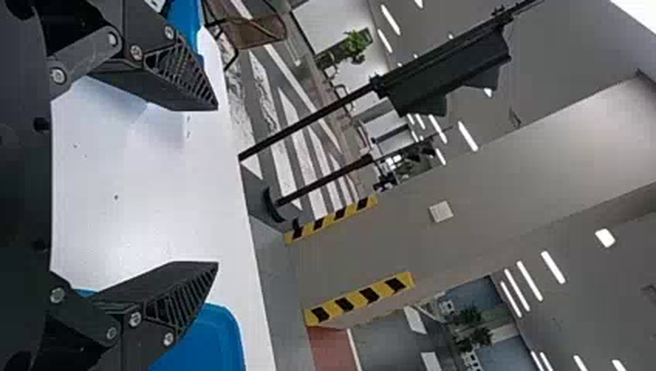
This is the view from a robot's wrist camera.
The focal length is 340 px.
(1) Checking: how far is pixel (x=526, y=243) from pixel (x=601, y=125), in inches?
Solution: Around 34.7 in.
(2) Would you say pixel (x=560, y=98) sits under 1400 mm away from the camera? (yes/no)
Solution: no
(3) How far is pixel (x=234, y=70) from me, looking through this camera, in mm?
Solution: 3379 mm.
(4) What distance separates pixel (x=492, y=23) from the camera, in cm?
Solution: That's 183.2 cm.
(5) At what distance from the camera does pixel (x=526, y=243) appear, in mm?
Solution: Approximately 2213 mm.
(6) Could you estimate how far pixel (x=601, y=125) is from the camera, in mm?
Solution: 2126 mm or so.
